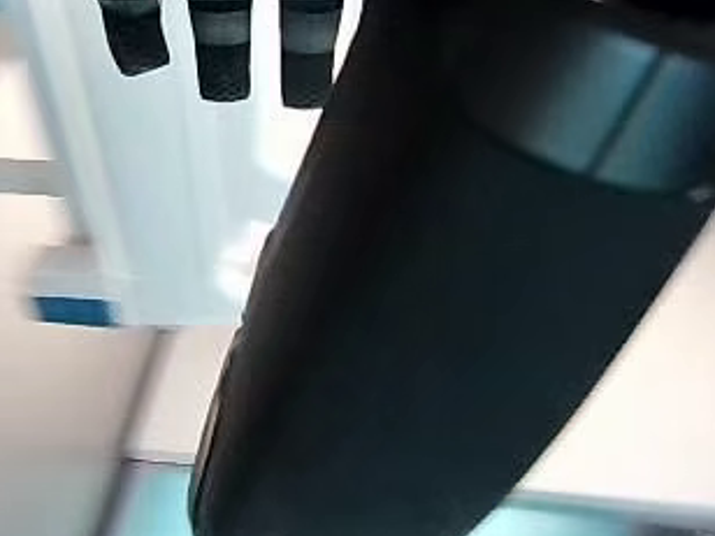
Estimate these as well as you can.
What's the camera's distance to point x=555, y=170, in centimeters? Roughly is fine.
about 5cm

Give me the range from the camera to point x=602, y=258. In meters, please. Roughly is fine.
about 0.05m

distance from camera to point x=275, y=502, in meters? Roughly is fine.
about 0.07m

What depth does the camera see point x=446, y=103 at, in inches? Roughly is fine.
about 2in

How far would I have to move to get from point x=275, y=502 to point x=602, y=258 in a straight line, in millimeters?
about 39mm

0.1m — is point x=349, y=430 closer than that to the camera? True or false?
true

